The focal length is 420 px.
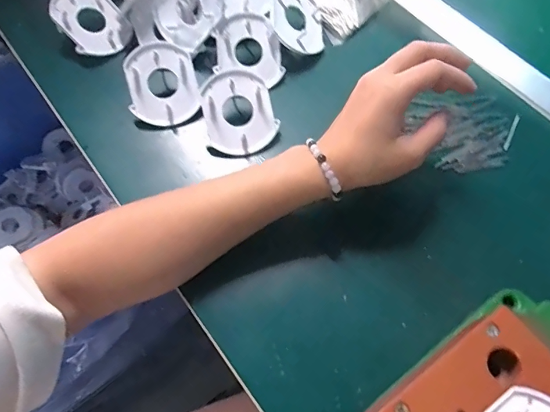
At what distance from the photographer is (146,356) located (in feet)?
1.775

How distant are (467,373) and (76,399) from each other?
0.464 metres

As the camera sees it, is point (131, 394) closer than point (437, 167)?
No

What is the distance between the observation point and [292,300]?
0.303 m

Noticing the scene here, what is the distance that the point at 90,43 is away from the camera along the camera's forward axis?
40.5cm

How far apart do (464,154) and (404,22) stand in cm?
17.9

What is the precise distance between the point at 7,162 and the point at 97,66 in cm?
43.2

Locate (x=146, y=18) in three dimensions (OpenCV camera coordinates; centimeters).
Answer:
(-12.3, -17.9, 40.4)

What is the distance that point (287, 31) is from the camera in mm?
394

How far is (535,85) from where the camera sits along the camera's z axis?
397 mm

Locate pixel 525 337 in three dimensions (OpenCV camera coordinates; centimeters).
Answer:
(13.6, 7.1, 22.7)

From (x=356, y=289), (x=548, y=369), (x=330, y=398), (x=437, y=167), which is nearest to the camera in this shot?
(x=548, y=369)

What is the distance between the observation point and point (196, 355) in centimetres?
58.0

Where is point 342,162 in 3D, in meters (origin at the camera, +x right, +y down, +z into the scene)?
(0.045, -0.029, 0.279)

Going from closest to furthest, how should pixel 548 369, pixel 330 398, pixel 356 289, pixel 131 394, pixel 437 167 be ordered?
pixel 548 369
pixel 330 398
pixel 356 289
pixel 437 167
pixel 131 394

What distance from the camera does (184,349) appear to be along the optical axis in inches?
22.42

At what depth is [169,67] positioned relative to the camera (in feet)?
1.235

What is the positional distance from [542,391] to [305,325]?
5.57 inches

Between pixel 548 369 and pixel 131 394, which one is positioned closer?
pixel 548 369

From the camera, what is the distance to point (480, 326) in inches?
8.98

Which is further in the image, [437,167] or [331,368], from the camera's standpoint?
[437,167]

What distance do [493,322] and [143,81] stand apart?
32.0 cm

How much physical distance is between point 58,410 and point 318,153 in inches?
17.57
